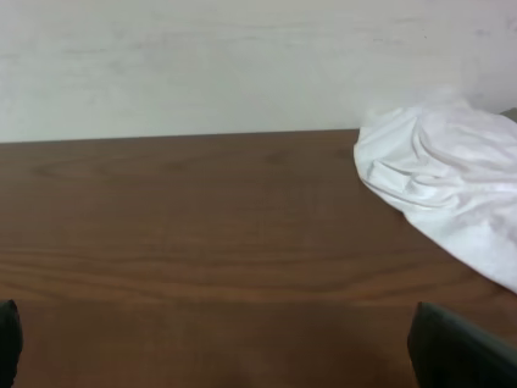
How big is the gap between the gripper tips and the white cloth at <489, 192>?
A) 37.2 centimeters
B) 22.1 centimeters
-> A
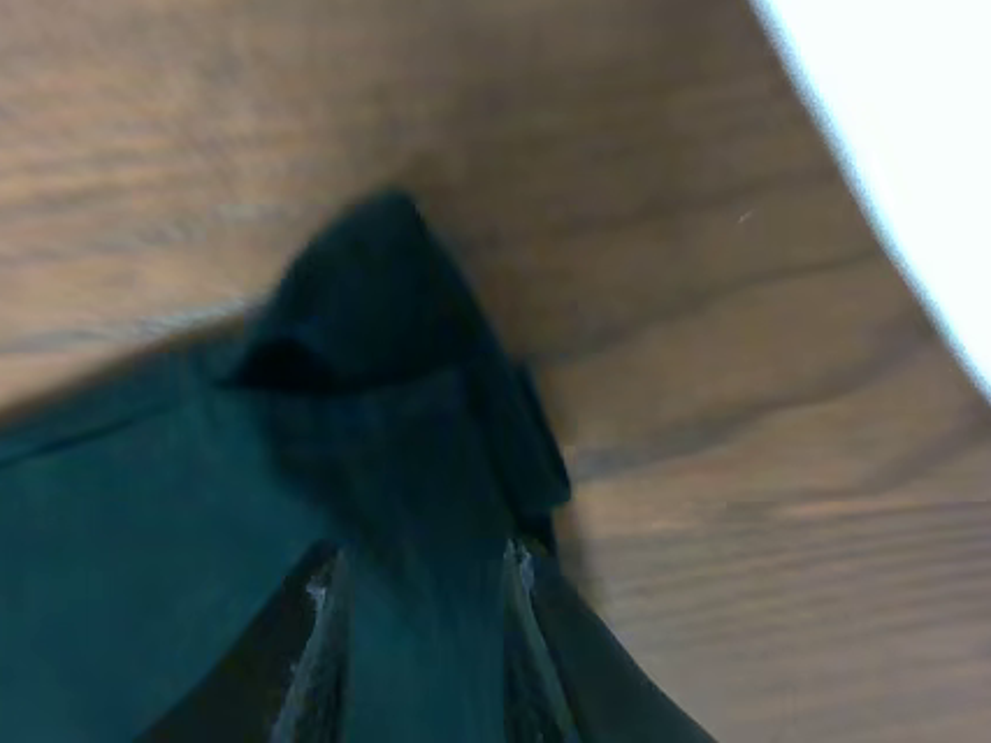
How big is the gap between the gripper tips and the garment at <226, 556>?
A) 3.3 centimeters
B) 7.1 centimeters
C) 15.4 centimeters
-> B
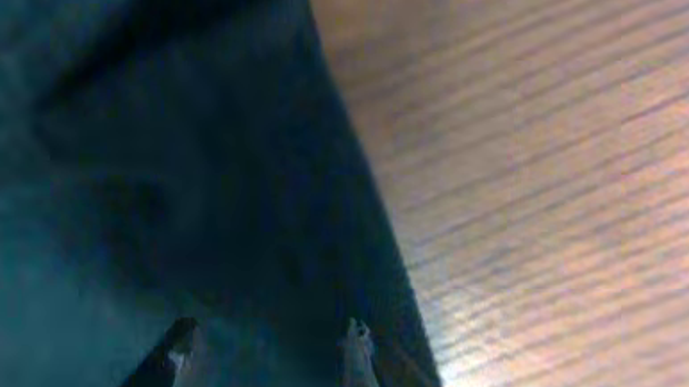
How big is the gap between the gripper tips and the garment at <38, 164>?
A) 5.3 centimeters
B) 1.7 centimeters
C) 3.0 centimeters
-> A
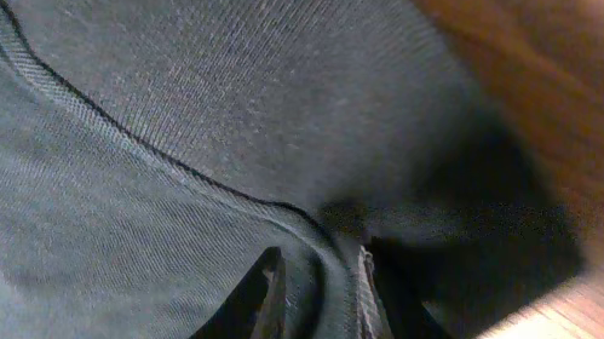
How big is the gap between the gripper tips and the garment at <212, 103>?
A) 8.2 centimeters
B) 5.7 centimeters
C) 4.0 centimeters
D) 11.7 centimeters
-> B
